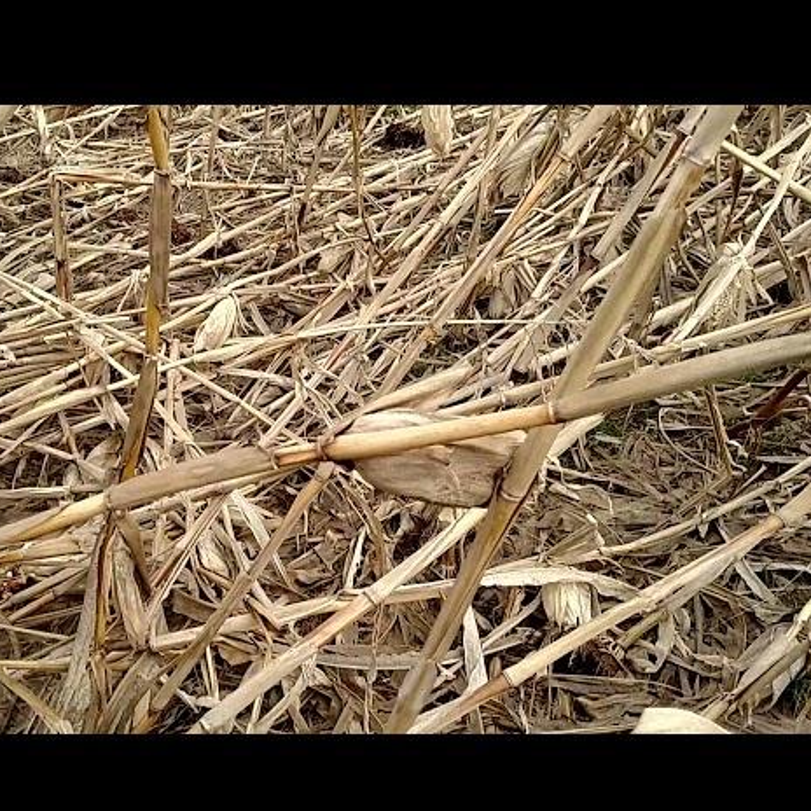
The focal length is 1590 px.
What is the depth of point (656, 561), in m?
2.712
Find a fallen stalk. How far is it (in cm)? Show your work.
Position in the image: (567, 390)
Endpoints: (388, 726), (724, 107)
Apparent size = sqrt((724 - 388)^2 + (726 - 107)^2) = 704 px
Physical size ≈ 66.9 cm
Depth = focal length * physical size / apparent size = 1590 * 66.9 / 704 = 151.1 cm
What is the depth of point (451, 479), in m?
1.611
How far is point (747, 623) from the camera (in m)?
2.589
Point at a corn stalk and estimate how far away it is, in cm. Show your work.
Position in the image: (135, 422)
Endpoints: (83, 710), (166, 107)
Apparent size = sqrt((166 - 83)^2 + (710 - 107)^2) = 609 px
Physical size ≈ 77.1 cm
Depth = focal length * physical size / apparent size = 1590 * 77.1 / 609 = 201.3 cm
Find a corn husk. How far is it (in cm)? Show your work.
Position in the image: (436, 464)
Endpoints: (359, 462), (499, 471)
Apparent size = sqrt((499 - 359)^2 + (471 - 462)^2) = 140 px
Physical size ≈ 14.2 cm
Depth = focal length * physical size / apparent size = 1590 * 14.2 / 140 = 161.3 cm
